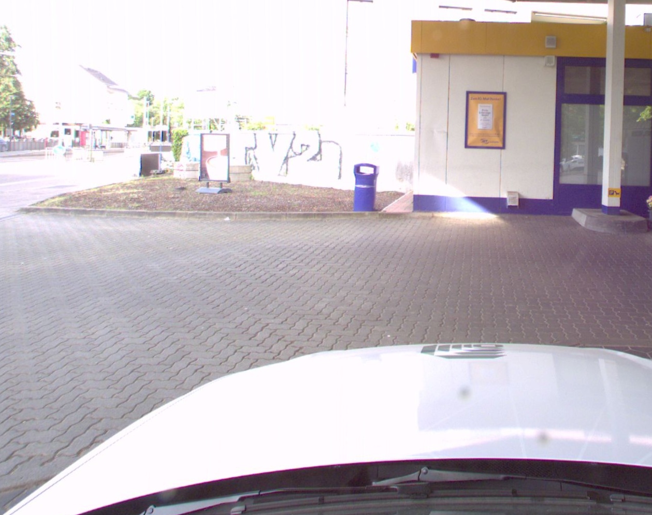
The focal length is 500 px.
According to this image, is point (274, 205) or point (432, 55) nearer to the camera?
point (432, 55)

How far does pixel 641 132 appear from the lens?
791 cm

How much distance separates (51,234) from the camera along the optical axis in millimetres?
10292

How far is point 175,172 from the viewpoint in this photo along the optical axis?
21.2 metres

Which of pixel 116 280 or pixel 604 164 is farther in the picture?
pixel 604 164

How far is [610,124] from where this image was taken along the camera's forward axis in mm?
7169

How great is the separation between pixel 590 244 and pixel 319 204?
5972 millimetres

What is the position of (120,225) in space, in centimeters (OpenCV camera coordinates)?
(-359, -67, 1057)

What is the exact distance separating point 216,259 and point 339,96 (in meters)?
33.9

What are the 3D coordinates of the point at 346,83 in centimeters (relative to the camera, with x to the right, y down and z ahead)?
(156, -1338, 3893)

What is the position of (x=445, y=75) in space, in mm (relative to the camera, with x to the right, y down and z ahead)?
(2165, -3251, 8677)

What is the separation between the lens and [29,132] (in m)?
77.0

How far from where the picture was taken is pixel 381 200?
1209 cm

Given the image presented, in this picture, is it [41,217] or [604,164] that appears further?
[41,217]

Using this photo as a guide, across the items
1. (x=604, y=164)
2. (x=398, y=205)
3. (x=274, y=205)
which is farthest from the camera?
(x=274, y=205)

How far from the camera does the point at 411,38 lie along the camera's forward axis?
859 cm

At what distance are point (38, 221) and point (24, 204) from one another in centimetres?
349

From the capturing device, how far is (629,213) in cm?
759

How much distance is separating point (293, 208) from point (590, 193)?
578 centimetres

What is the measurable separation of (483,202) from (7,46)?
268ft

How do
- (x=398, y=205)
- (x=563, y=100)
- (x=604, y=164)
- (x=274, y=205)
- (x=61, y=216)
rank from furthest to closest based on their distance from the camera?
(x=61, y=216) → (x=274, y=205) → (x=398, y=205) → (x=563, y=100) → (x=604, y=164)

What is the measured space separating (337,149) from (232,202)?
5307 millimetres

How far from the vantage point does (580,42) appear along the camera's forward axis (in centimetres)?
777
